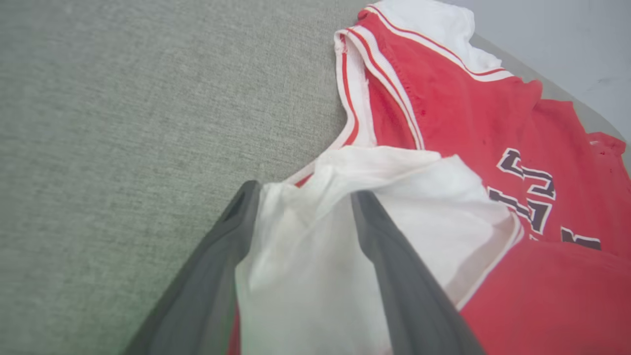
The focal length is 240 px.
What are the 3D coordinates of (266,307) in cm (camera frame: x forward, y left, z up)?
(10.0, 2.0, -5.8)

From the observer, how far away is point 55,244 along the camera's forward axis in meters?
0.086

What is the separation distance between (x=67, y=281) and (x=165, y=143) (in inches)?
2.52

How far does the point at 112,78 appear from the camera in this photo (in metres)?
0.118

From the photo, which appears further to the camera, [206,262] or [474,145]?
[474,145]

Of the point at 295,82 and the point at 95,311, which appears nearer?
the point at 95,311

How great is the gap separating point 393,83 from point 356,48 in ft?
0.122

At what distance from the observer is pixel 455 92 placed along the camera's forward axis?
0.191 meters

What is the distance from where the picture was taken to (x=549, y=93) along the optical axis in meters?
0.312

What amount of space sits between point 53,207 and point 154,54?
8.9cm

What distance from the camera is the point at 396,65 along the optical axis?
17.9cm

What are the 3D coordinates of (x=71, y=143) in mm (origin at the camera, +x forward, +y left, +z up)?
(100, 104, 10)

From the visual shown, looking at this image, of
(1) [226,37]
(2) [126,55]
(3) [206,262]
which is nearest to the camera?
(3) [206,262]

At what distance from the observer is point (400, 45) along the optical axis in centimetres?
19.6

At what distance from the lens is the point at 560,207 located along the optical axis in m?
0.198

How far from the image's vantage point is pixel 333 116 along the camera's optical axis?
155 millimetres
